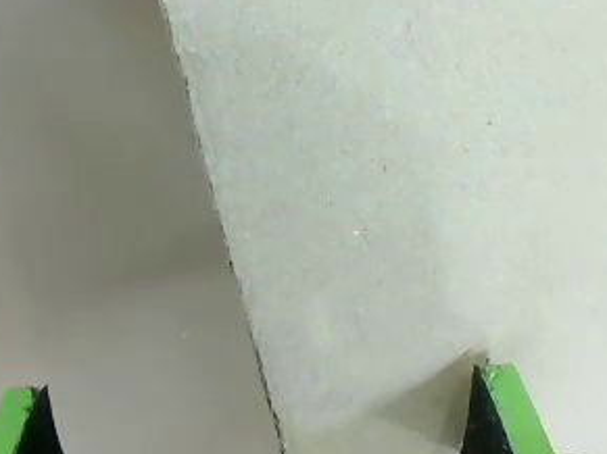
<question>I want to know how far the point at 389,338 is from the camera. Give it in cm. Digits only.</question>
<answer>14.1</answer>
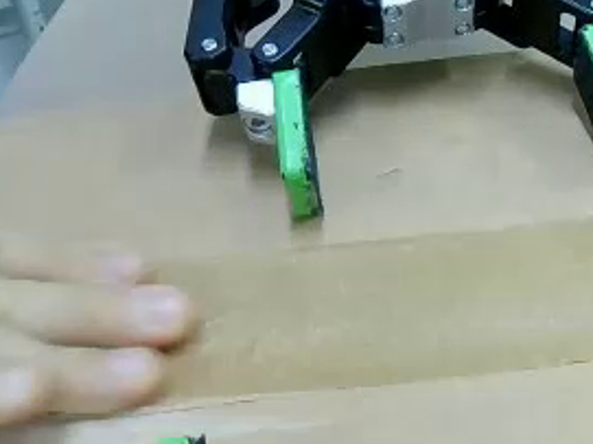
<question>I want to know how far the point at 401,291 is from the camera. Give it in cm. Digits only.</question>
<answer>19.9</answer>
